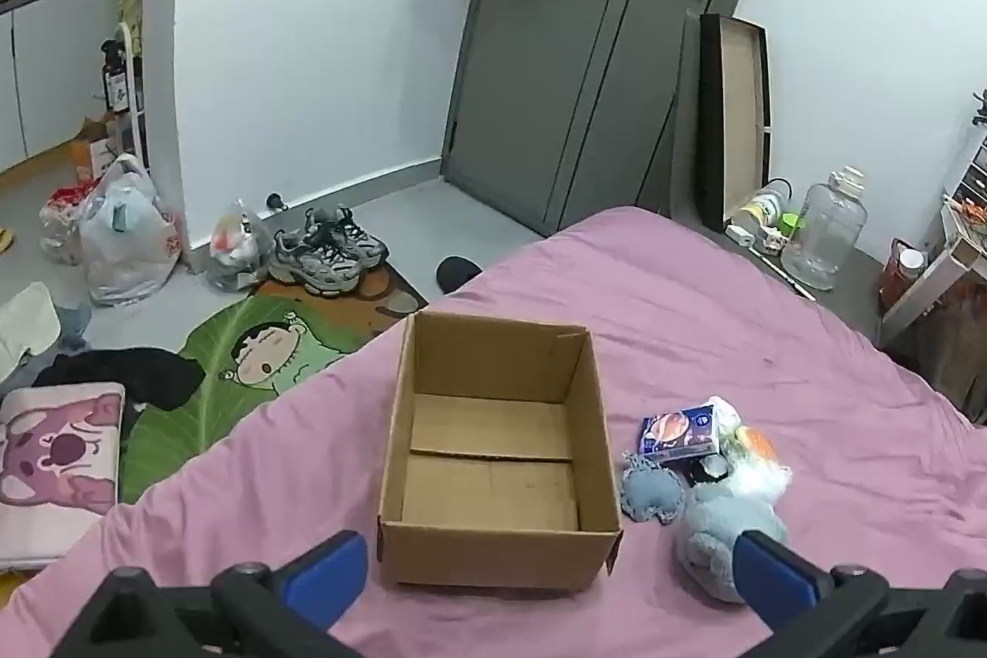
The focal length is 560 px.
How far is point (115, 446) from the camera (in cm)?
76.7
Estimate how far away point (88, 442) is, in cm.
72.4
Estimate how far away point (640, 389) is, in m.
0.583
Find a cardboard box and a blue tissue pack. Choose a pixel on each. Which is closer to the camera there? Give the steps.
Cardboard box: pixel (498, 492), depth ≈ 45.5 cm
Blue tissue pack: pixel (677, 434), depth ≈ 50.9 cm
Compare the depths: 45.5 < 50.9
Closer: cardboard box
